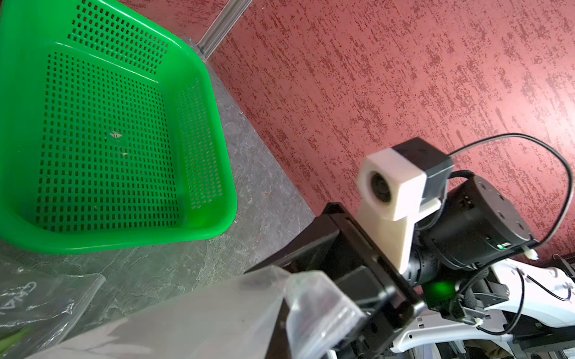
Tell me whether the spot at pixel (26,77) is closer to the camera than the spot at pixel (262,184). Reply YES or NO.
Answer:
YES
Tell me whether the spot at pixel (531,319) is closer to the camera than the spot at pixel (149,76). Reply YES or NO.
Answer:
YES
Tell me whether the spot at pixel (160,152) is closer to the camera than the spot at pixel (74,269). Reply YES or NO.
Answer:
NO
